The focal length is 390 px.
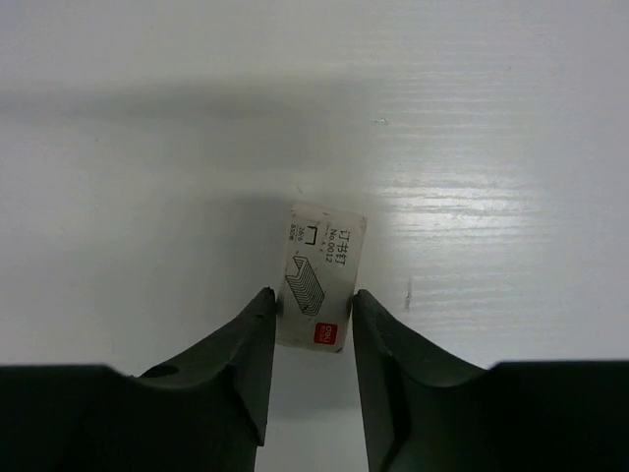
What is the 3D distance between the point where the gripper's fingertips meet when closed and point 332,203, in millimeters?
40

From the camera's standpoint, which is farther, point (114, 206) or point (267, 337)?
point (114, 206)

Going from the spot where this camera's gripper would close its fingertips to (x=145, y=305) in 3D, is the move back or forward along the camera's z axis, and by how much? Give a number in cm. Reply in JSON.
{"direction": "forward", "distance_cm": 2.1}

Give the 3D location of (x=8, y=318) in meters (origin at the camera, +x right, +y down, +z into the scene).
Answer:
(-0.142, 0.035, 0.174)

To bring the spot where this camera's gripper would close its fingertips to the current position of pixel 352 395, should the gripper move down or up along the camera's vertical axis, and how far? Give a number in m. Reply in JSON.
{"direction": "down", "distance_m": 0.047}

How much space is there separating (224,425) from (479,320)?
0.425 ft

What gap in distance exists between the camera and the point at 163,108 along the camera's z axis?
0.518ft

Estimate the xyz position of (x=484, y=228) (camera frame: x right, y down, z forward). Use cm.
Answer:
(6.7, -0.5, 15.9)

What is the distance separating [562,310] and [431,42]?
0.402ft

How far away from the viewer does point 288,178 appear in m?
0.160

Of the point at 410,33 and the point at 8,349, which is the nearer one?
the point at 410,33

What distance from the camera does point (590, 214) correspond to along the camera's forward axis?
0.156m

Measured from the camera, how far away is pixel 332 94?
0.507ft

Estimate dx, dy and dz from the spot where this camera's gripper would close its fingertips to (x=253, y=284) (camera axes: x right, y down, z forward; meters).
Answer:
(-0.027, -0.003, 0.018)

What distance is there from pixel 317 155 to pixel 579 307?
127 mm

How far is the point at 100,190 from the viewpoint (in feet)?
0.536

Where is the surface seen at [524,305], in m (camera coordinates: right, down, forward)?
(0.086, 0.027, 0.163)

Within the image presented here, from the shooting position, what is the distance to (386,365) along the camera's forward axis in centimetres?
7.9

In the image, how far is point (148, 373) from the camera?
0.245 feet

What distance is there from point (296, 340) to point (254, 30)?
12.3cm

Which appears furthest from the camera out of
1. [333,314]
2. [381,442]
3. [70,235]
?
[70,235]

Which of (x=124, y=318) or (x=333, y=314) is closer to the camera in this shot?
(x=333, y=314)

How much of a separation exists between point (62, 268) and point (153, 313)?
0.045 metres

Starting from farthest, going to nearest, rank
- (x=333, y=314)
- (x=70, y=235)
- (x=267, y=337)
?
1. (x=70, y=235)
2. (x=333, y=314)
3. (x=267, y=337)

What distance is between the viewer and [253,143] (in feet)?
0.519

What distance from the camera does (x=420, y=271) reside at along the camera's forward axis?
163 mm

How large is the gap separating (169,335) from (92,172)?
0.078 metres
